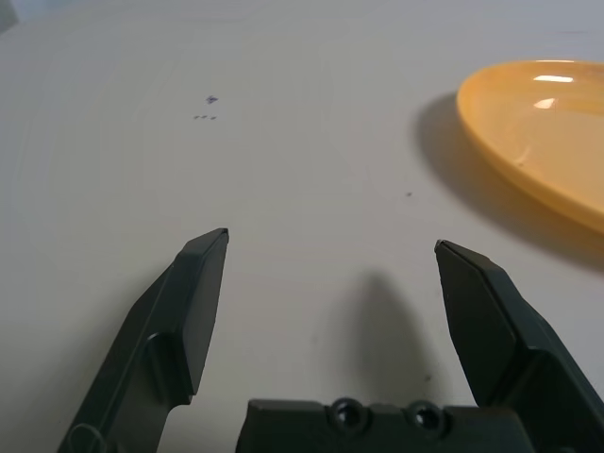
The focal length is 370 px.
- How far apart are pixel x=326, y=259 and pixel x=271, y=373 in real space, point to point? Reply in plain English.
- Going straight from pixel x=326, y=259 to pixel x=271, y=373 covers 0.057m.
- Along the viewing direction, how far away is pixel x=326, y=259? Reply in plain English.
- The distance from the camera to pixel x=326, y=259 is 0.172m.
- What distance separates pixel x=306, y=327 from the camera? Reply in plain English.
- The distance from the camera to pixel x=306, y=327 is 0.149m.
